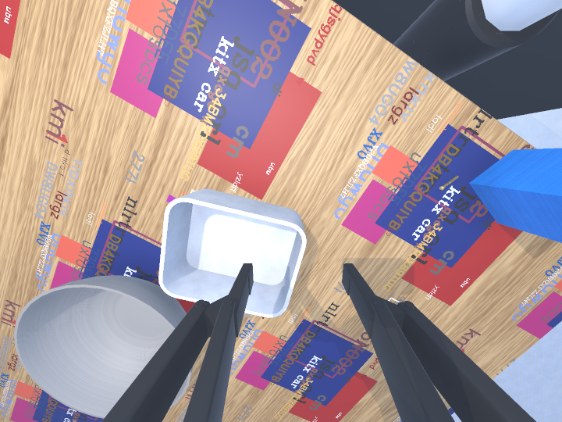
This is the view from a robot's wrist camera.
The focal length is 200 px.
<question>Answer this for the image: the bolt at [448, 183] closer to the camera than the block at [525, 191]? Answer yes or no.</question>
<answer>no</answer>
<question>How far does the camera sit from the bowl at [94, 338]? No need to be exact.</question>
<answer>282 millimetres</answer>
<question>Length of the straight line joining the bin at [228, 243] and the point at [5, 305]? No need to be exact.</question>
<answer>357 millimetres</answer>
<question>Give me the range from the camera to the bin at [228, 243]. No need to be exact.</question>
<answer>259 millimetres</answer>
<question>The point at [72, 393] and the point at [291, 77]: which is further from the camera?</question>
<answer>the point at [72, 393]</answer>
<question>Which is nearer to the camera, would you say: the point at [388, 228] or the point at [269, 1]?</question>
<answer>the point at [269, 1]</answer>
